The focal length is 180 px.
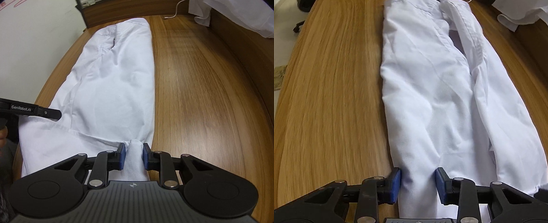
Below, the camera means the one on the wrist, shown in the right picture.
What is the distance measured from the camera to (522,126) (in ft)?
0.71

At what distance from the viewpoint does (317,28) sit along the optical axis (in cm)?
25.7

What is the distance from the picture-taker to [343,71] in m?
0.22

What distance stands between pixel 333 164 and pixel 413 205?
0.288ft

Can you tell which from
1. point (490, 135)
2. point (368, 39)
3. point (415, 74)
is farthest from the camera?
point (368, 39)

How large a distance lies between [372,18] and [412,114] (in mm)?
236

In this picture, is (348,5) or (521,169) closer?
(521,169)

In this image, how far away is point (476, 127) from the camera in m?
0.19

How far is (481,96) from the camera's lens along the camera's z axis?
0.20 metres

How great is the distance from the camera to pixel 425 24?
24.5 cm

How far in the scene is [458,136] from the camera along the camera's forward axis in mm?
181

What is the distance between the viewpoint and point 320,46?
236 mm

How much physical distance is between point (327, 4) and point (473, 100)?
1.179 feet

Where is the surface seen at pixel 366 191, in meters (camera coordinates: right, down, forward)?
(-0.024, 0.041, 0.084)

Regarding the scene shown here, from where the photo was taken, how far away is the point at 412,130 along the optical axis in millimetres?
166

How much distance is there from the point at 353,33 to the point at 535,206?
314 millimetres

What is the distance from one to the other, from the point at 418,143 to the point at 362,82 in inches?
4.47

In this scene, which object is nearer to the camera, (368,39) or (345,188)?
(345,188)

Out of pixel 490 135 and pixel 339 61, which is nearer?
pixel 490 135

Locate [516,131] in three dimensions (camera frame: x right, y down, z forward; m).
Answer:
(0.141, 0.025, 0.204)

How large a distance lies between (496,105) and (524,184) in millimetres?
116

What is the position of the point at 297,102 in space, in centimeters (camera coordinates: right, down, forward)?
(-13.7, -1.4, 18.1)

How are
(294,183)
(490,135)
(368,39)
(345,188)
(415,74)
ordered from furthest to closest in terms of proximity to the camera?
(368,39), (415,74), (490,135), (294,183), (345,188)
